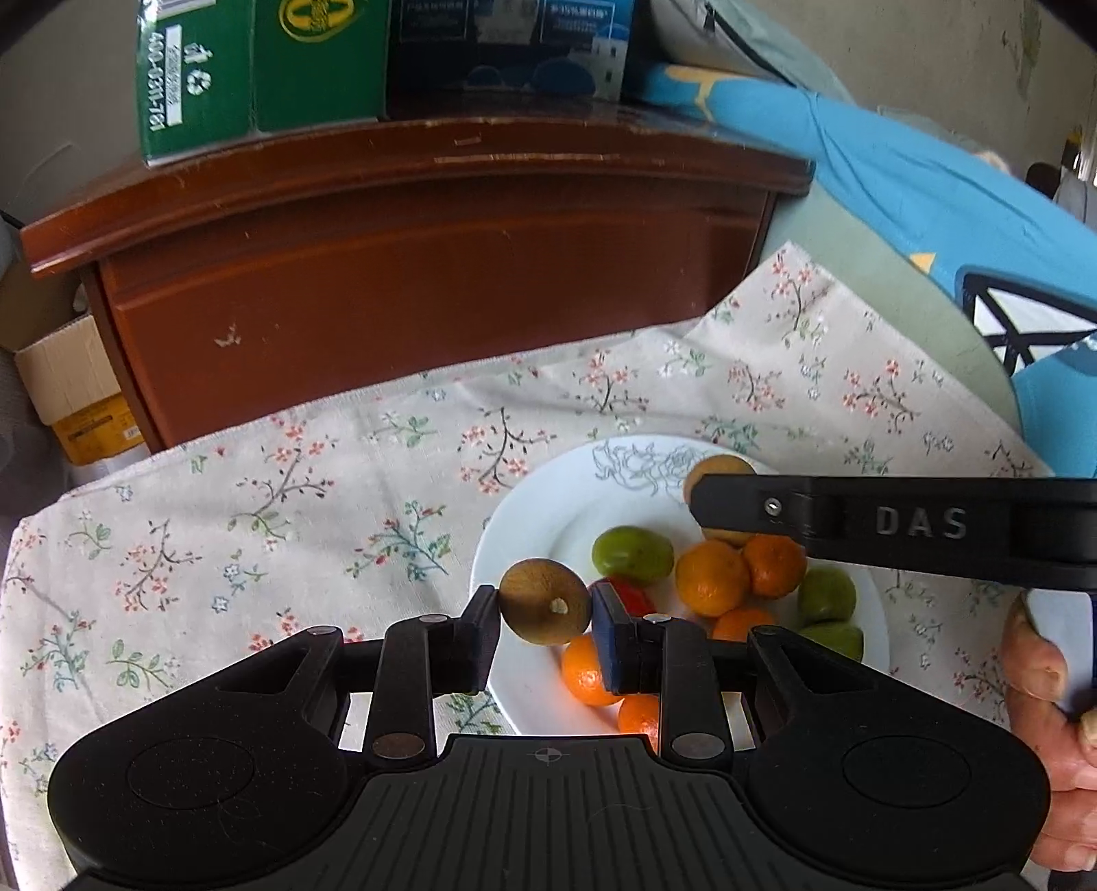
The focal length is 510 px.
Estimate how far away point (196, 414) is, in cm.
23.5
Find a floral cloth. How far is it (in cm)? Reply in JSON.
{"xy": [273, 507], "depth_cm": 23.4}
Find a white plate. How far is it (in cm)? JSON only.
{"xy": [548, 499], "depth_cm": 24.5}
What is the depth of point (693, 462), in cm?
27.5
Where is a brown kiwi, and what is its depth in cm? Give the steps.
Location: (544, 602)
Edge pixels: (545, 558), (545, 645)
Size in pixels = 645 - 558 = 87 px
True size: about 2.6 cm
Distance = focal length * true size / size in pixels = 510 * 2.6 / 87 = 15.2 cm
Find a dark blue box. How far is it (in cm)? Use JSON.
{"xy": [507, 49], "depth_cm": 34.3}
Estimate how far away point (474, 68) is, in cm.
35.6
